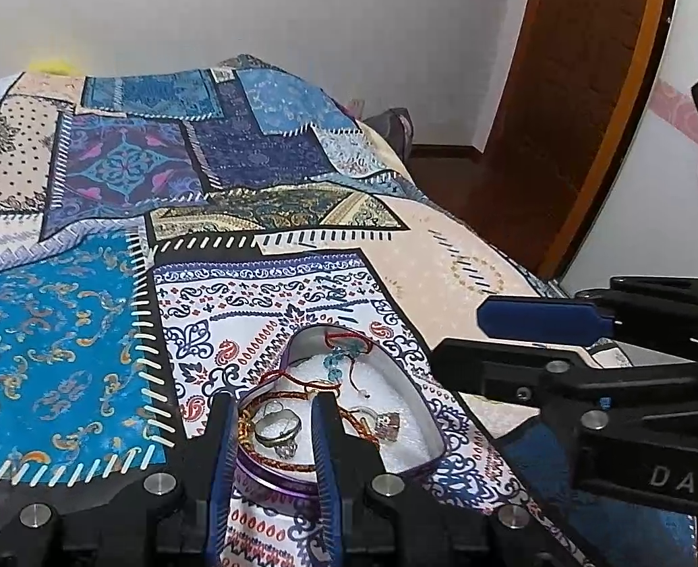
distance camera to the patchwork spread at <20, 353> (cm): 19.2
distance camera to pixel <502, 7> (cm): 167.7
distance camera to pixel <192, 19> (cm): 112.9
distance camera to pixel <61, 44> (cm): 92.8
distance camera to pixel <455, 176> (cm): 206.5
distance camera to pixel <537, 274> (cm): 135.9
